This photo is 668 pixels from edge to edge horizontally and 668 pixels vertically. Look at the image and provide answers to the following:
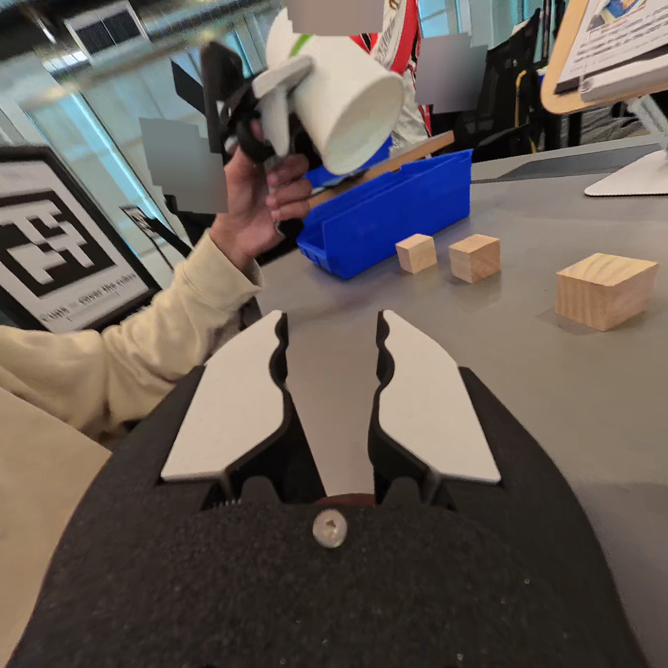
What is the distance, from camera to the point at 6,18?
2.797m

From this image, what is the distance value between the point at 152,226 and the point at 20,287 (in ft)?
6.520

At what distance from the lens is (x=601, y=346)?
0.656 feet

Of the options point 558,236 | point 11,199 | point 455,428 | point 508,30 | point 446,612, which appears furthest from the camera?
point 508,30

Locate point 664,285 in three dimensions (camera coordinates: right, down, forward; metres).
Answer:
(0.262, -0.039, 0.223)

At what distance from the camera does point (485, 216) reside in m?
0.480

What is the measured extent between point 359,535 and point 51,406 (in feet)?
1.340

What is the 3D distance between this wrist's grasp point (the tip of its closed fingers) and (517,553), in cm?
11.1

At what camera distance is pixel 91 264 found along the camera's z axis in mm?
527

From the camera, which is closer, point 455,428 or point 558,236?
point 455,428

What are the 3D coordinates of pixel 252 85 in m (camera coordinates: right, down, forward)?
(-0.069, -0.212, 0.239)

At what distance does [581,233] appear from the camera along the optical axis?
12.90 inches

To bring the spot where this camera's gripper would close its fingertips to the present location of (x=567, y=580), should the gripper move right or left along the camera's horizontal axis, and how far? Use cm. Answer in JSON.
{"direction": "right", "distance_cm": 3.9}

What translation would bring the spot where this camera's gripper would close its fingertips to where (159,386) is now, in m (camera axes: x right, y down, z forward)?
(-0.233, 0.079, 0.231)

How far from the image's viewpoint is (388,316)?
0.119 m

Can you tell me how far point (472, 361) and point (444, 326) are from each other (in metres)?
0.059

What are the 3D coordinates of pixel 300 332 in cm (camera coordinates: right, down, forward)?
(-4.7, -0.3, 39.1)

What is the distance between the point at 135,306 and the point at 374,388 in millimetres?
564

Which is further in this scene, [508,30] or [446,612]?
[508,30]

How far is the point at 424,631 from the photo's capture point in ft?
0.127

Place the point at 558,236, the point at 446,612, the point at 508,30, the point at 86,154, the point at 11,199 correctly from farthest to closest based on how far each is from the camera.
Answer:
the point at 508,30 → the point at 86,154 → the point at 11,199 → the point at 558,236 → the point at 446,612

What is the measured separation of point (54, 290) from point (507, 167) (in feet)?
3.171

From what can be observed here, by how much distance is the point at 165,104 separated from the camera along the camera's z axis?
3.950 metres

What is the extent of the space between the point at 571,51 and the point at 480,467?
53.5 centimetres

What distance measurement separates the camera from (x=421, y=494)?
6.6 cm

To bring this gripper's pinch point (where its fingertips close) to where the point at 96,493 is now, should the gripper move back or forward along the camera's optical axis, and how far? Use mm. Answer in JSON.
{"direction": "back", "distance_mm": 86}

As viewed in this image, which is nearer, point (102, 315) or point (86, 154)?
point (102, 315)
